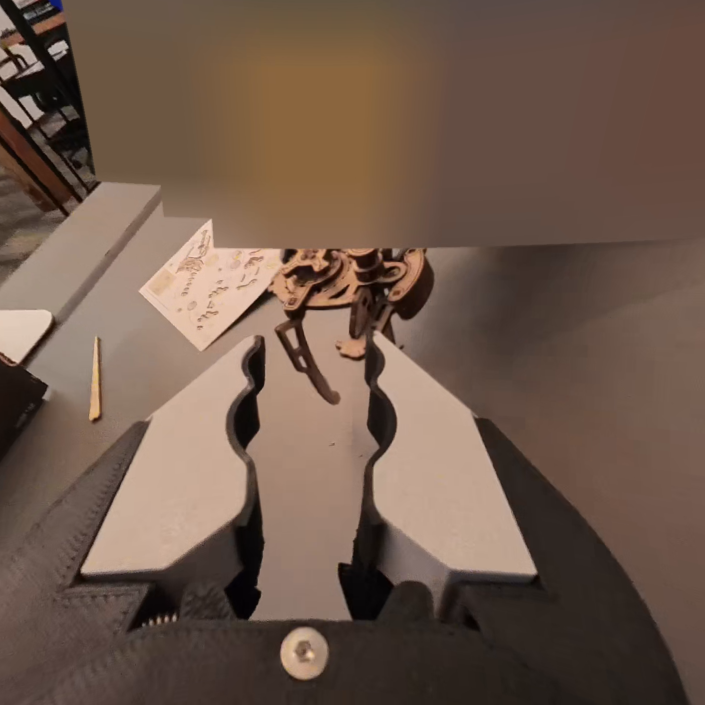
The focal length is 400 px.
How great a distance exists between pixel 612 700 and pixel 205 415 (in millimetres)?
83

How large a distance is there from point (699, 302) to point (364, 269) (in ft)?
0.68

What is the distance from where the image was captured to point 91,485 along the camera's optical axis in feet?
0.24

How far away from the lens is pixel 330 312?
31.3 centimetres

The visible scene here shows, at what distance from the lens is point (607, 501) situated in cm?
19.2

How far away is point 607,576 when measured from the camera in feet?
0.21

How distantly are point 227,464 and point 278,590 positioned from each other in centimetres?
15.1

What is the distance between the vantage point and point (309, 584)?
193 mm

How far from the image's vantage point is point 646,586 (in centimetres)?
16.9

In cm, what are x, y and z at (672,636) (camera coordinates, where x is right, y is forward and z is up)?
(12.0, 15.8, -10.9)

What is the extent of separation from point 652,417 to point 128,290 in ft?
1.44

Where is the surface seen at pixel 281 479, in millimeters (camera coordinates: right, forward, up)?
(-44, 232, -76)

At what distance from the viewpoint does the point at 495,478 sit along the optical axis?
0.08m

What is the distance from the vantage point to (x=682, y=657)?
15.4 cm

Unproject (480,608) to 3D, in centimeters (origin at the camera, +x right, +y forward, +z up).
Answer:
(1.8, 5.8, -3.7)

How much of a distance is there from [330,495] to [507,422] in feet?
0.34

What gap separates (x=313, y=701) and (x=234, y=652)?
0.01m

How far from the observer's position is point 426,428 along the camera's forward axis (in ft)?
0.30
